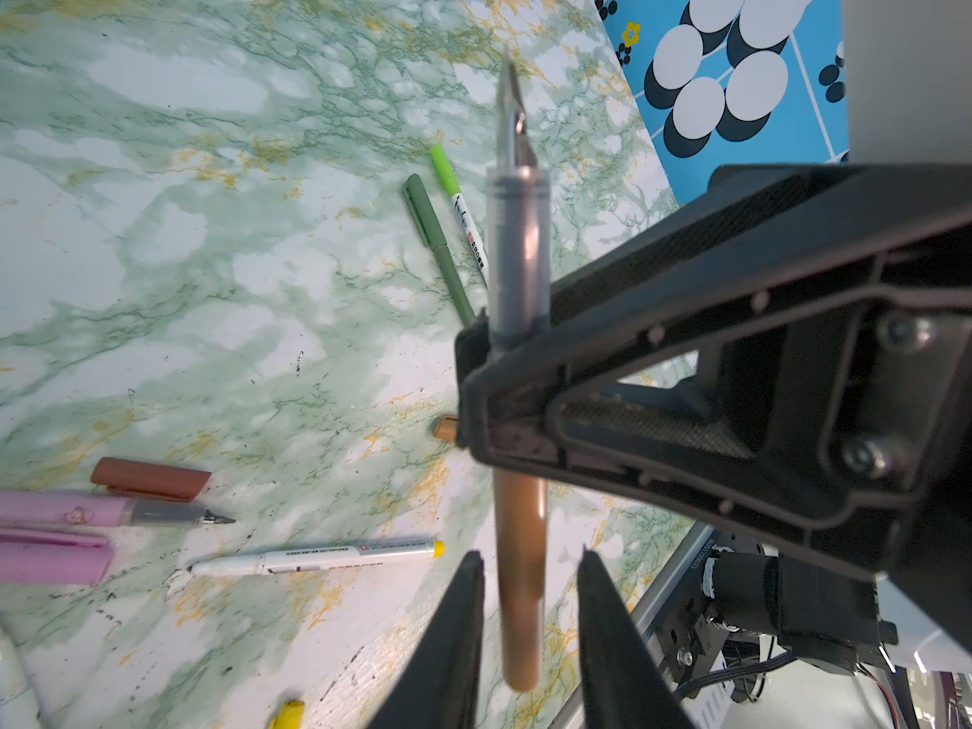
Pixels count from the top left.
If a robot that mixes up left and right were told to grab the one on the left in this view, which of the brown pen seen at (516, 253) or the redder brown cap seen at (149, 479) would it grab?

the brown pen

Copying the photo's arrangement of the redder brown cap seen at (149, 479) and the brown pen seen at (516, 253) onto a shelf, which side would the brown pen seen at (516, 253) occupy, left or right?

right

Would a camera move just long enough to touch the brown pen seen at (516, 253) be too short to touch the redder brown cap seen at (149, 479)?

yes

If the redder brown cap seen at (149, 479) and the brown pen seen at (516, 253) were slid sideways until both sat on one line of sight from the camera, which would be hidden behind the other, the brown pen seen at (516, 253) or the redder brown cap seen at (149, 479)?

the redder brown cap

